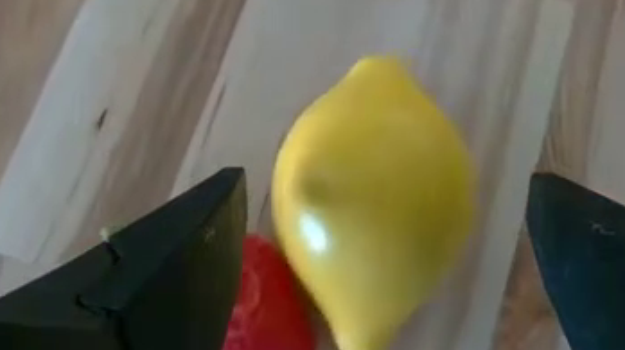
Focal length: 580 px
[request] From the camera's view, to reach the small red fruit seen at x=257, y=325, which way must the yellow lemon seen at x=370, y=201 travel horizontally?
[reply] Left
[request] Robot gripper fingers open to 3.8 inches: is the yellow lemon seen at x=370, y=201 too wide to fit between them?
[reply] No
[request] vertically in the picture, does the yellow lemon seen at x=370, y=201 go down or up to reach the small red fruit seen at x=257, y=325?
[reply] Down
